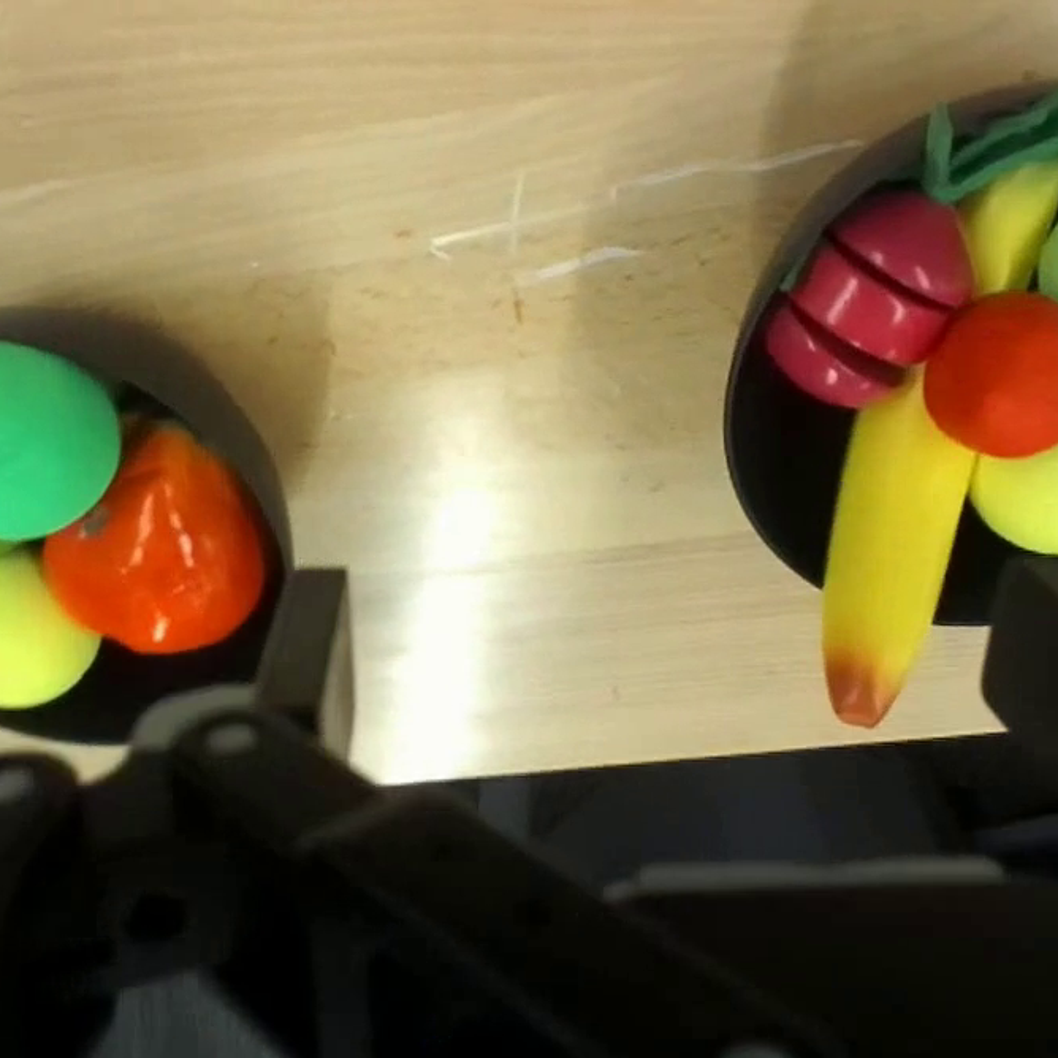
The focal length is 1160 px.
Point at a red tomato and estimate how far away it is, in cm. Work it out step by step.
Pixel: (1011, 377)
Edge pixels: (969, 447), (1055, 303)
Size in the image = sqrt((1055 - 969)^2 + (447 - 303)^2) = 168 px
Actual size ≈ 4.3 cm
Depth = focal length * actual size / size in the image = 1160 * 4.3 / 168 = 29.7 cm
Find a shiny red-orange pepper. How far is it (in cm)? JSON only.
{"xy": [163, 548], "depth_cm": 38.1}
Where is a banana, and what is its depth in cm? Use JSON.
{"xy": [897, 521], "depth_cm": 34.3}
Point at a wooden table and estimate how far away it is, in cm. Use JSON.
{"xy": [504, 382], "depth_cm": 41.5}
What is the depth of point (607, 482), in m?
0.439
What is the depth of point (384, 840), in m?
0.090
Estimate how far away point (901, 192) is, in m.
0.316
